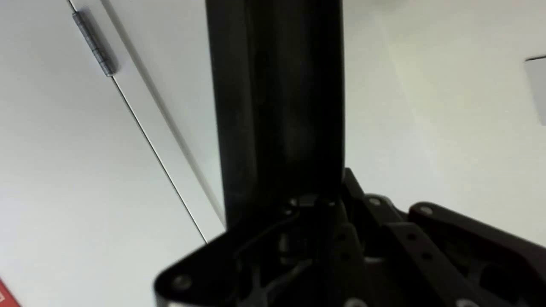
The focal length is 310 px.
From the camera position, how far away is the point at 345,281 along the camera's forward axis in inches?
2.99

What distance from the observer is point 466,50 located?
0.534 m

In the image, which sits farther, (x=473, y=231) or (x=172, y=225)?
(x=172, y=225)

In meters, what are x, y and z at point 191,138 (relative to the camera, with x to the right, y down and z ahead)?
(-0.171, -0.032, 0.638)

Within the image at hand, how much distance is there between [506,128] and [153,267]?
0.731m

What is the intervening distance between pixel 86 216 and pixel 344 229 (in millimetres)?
659

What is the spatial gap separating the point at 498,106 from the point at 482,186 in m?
0.205

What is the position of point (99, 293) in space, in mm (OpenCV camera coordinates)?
(-358, 284, 639)

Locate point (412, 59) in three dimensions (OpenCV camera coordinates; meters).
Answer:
(0.277, -0.191, 0.631)

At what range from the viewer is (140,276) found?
65.3 cm

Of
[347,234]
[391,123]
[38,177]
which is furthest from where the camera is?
[391,123]

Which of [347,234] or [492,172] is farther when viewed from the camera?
[492,172]

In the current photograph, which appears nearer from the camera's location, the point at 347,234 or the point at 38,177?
the point at 347,234

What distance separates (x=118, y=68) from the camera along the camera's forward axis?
1.980ft

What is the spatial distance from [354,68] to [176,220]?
0.506 meters

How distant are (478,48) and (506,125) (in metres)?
0.150

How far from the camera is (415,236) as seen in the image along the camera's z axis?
0.098 metres

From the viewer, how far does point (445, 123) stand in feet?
2.168

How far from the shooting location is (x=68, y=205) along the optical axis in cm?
61.1

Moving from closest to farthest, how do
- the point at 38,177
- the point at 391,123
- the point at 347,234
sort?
the point at 347,234 → the point at 38,177 → the point at 391,123

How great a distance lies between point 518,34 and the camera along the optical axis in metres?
0.464

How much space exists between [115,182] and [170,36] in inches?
12.10

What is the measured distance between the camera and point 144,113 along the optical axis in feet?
2.033
